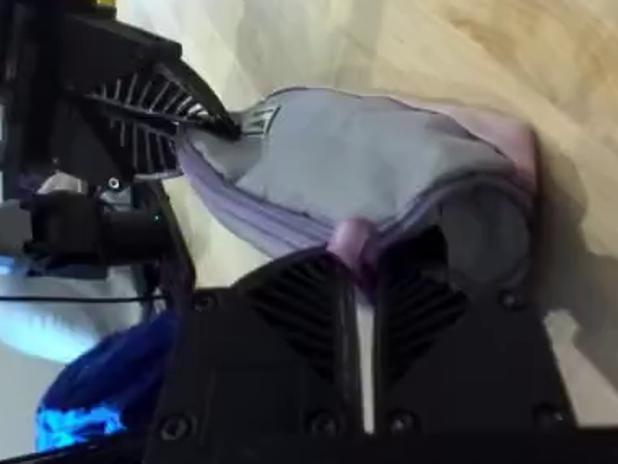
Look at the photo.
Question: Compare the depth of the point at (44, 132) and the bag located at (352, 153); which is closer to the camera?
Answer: bag located at (352, 153)

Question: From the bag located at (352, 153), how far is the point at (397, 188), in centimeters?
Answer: 3.0

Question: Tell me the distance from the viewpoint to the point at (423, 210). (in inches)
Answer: 8.0

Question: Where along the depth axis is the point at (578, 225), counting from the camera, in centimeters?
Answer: 21.1

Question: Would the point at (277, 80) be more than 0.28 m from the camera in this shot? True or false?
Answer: true

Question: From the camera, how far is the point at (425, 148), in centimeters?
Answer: 21.6

